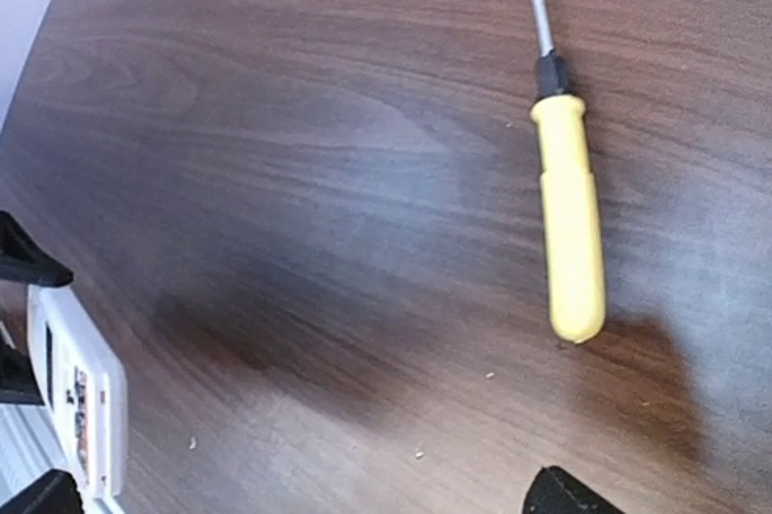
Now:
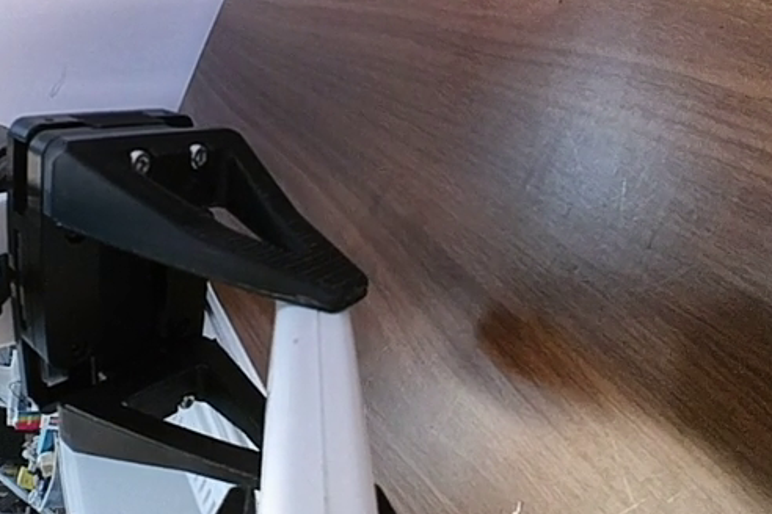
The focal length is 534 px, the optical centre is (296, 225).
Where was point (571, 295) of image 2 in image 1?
[199, 294]
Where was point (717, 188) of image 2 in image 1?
[269, 209]
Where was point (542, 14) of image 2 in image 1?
[186, 109]
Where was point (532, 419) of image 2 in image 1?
[189, 379]
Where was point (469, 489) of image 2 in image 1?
[167, 437]
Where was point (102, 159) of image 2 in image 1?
moved
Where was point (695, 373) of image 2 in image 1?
[266, 328]
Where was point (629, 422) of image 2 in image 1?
[238, 368]
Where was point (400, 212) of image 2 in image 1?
[112, 259]
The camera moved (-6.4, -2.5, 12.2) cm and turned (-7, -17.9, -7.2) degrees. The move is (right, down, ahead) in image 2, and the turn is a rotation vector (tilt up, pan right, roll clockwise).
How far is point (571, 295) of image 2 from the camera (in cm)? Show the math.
Same point in image 1: (199, 294)
Lens distortion: too large to triangulate
Depth by eye ≈ 17.5 cm
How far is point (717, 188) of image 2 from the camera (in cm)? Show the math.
Same point in image 1: (269, 209)
Lens distortion: too large to triangulate
Depth by eye ≈ 13.4 cm
